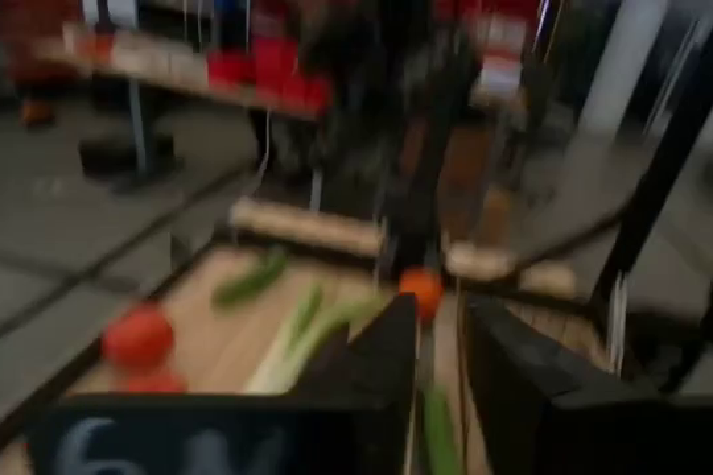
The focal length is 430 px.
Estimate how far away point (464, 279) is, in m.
0.84
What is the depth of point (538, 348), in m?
0.07
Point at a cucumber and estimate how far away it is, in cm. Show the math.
Pixel: (243, 288)
Edges: (214, 307), (287, 257)
Apparent size = √((287 − 214)² + (307 − 257)²) = 88 px
Physical size ≈ 15.2 cm
Depth = focal length × physical size / apparent size = 430 × 15.2 / 88 = 74.3 cm
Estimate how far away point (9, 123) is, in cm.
325.2
